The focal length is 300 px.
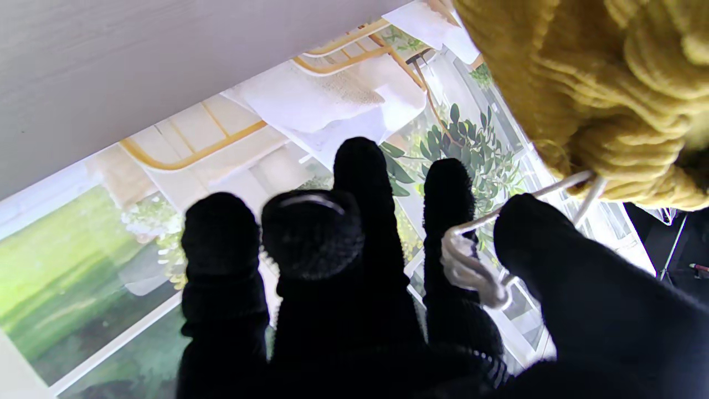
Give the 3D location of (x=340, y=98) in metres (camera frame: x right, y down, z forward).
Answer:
(-0.039, -0.182, 0.560)

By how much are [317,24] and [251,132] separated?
7.48 inches

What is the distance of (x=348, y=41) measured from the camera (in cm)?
59.1

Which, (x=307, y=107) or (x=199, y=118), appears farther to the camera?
(x=307, y=107)

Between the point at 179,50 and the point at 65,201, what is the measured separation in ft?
0.811

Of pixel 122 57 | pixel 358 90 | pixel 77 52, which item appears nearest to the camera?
pixel 77 52

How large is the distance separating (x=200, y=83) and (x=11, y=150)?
0.190 m

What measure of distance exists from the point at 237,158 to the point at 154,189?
11.7 cm

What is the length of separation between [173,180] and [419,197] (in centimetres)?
43.5

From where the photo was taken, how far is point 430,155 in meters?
0.664

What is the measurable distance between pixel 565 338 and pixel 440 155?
2.130ft

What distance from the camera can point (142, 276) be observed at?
1.252ft

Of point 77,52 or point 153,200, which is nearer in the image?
point 77,52

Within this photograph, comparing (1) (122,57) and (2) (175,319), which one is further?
(2) (175,319)

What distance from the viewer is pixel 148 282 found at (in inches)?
15.09

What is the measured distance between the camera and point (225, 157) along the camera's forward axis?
454 mm

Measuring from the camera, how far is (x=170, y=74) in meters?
0.320

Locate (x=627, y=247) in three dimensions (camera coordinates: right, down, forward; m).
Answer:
(0.858, 0.166, 0.967)

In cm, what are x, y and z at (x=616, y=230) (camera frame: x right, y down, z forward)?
(81.5, 10.9, 96.0)

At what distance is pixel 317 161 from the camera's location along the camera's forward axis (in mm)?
525

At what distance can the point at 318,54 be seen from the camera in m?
0.558

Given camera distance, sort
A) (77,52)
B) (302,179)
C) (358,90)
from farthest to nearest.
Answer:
(358,90) > (302,179) > (77,52)

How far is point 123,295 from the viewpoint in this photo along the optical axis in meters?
0.370
